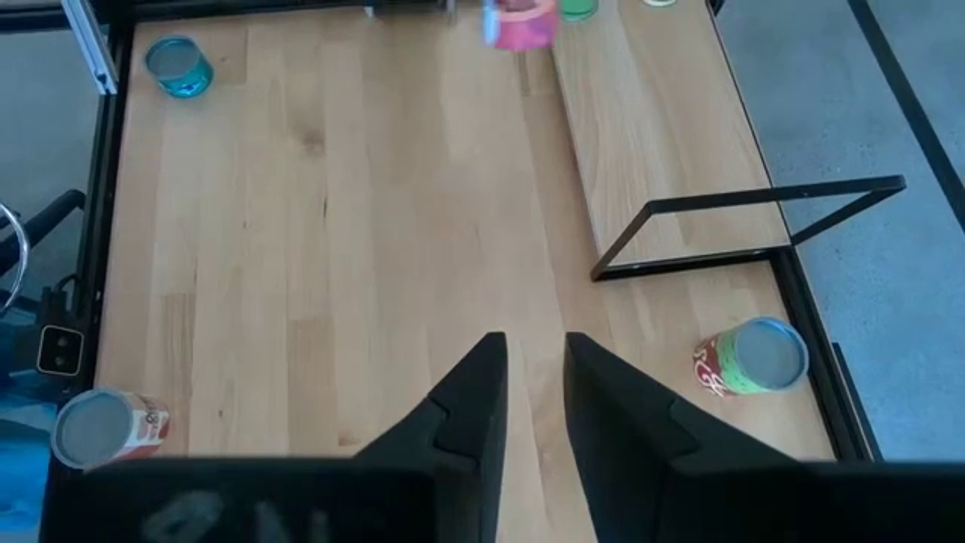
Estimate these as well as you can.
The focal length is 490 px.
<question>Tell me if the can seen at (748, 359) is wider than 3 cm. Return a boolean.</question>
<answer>True</answer>
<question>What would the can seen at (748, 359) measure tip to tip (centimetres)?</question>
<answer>~10.0 cm</answer>
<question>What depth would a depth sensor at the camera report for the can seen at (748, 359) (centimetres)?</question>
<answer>~42.2 cm</answer>
